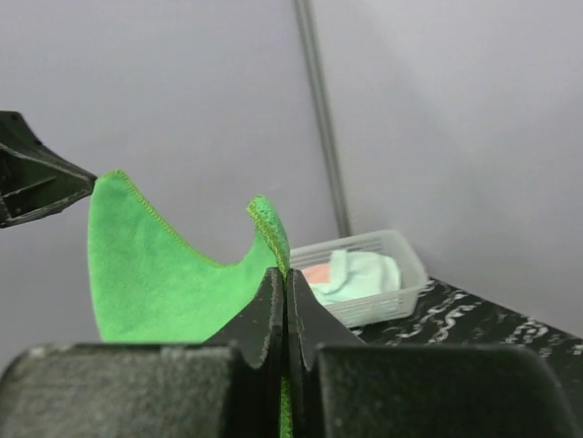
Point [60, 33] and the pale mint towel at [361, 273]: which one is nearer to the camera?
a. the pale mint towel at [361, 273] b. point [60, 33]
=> b. point [60, 33]
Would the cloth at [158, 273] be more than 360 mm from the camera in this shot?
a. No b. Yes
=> a. No
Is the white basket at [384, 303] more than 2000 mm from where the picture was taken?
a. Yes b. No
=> b. No
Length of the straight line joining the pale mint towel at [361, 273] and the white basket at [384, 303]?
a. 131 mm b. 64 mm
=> a. 131 mm
